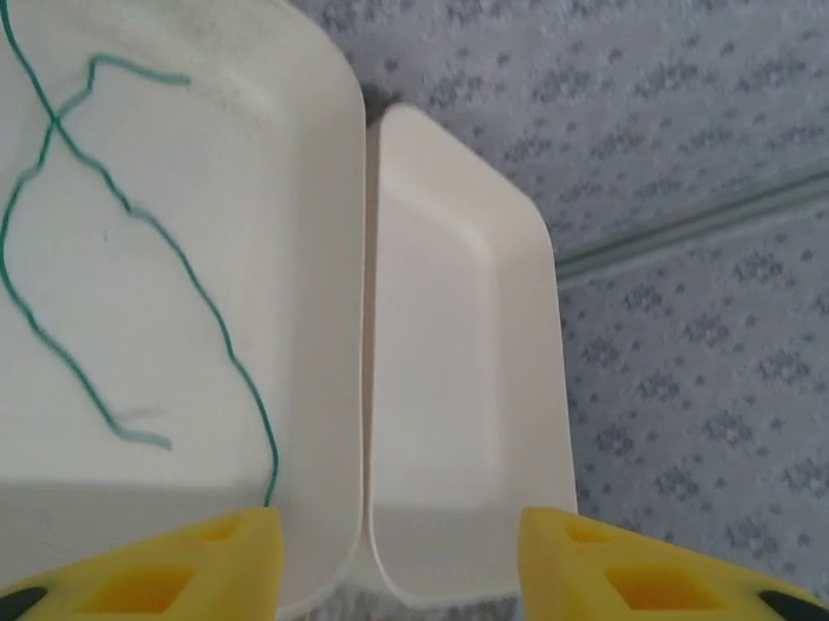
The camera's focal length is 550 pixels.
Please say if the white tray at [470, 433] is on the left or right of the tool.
right

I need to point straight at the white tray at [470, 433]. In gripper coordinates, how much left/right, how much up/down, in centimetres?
right: 6.9, down: 23.5

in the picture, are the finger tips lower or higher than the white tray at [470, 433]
lower

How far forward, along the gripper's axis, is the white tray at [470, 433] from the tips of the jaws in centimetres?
35.6

